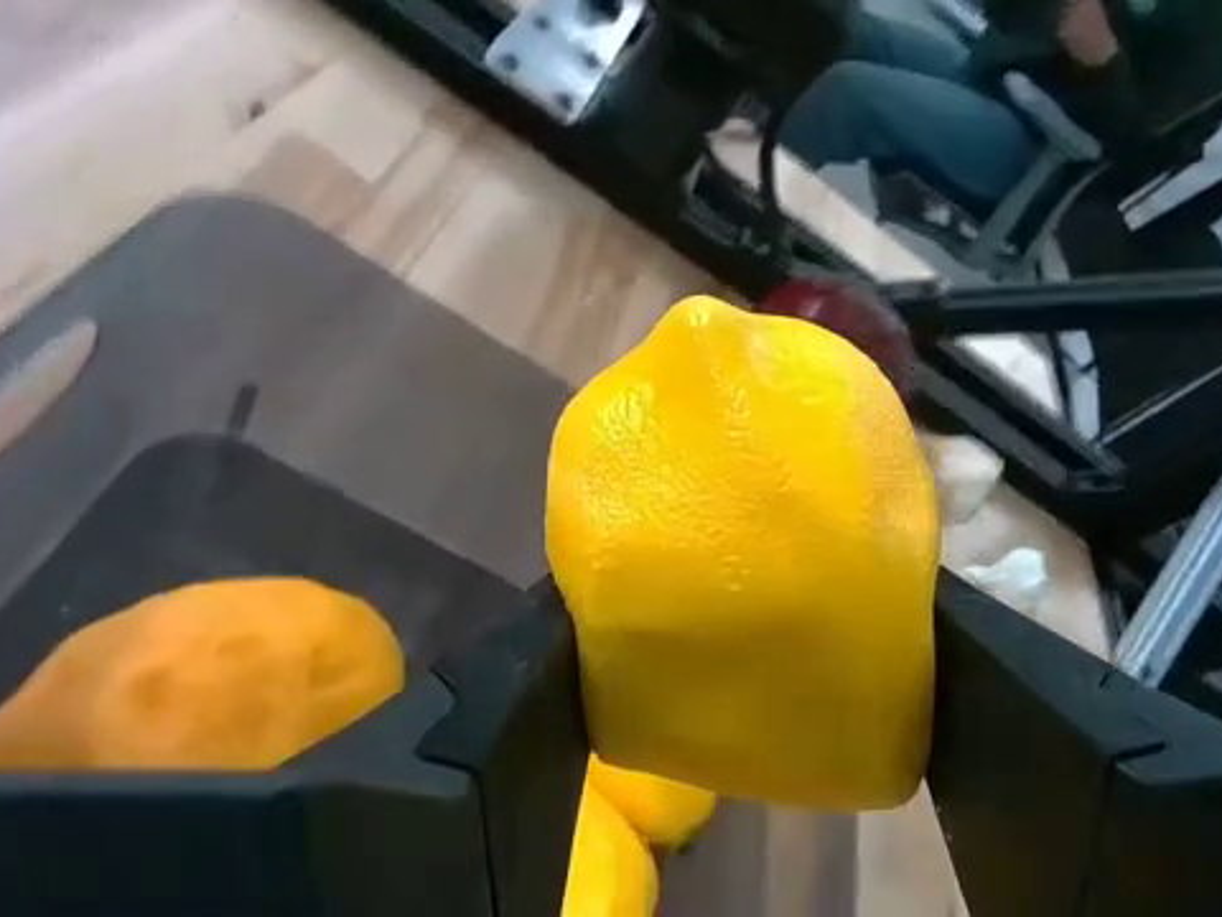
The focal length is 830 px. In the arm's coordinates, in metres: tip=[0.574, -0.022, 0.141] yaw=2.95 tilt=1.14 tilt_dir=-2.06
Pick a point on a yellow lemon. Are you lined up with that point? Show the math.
Yellow lemon: pixel (742, 551)
Going straight down, the gripper lands at: (750, 609)
Offset right in the image ≈ -0.017 m
Offset up in the image ≈ -0.009 m (measured in the arm's xy plane; from this camera angle, the point appears above the landing spot)
Image right, in the arm's axes = (cos(yaw), sin(yaw)) = (cos(2.95), sin(2.95)) = (-0.982, 0.190)
Image up, in the arm's axes = (-sin(yaw), cos(yaw)) = (-0.190, -0.982)
Move = offset right × image right + offset up × image up = -0.017 × (-0.982, 0.190) + (-0.009) × (-0.190, -0.982) = (0.018, 0.006) m
New position = tip + move = (0.574, -0.022) + (0.018, 0.006) = (0.592, -0.016) m
Length of the move = √(0.018² + 0.006²) = 0.019 m
Lined up (within 0.02 m)? 0.019 < 0.02, so yes
